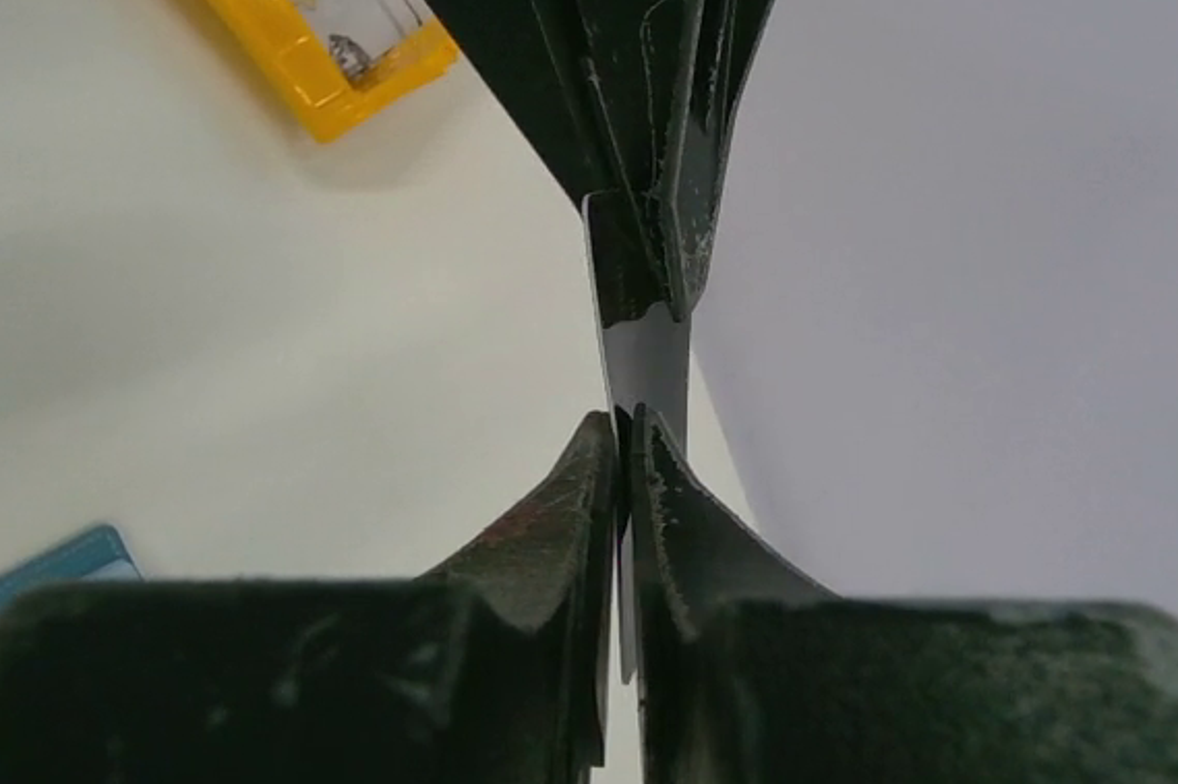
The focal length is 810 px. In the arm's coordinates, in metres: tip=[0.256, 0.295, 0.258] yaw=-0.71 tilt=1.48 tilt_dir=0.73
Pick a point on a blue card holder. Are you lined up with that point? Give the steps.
Blue card holder: pixel (96, 555)
Going straight down, the gripper lands at: (24, 588)
Gap right in the image ≈ 0.017 m
Gap up in the image ≈ 0.015 m
Image right, in the arm's axes = (cos(yaw), sin(yaw)) = (cos(-0.71), sin(-0.71)) = (0.758, -0.652)
Image up, in the arm's axes = (-sin(yaw), cos(yaw)) = (0.652, 0.758)
Move = gap right · image right + gap up · image up = 0.017 · (0.758, -0.652) + 0.015 · (0.652, 0.758) = (0.023, 0.000) m
Goal = tip + move = (0.256, 0.295) + (0.023, 0.000) = (0.279, 0.295) m
Length of the move = √(0.023² + 0.000²) = 0.023 m
Lined up (within 0.02 m)? 0.023 ≥ 0.02, so no
